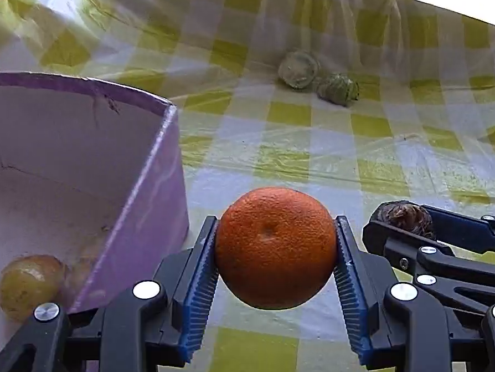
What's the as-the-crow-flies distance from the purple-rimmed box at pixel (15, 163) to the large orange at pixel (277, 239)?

Roughly 34.2 centimeters in a straight line.

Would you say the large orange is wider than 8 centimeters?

no

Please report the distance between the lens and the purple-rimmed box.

The camera is 29.0 centimeters from the purple-rimmed box.

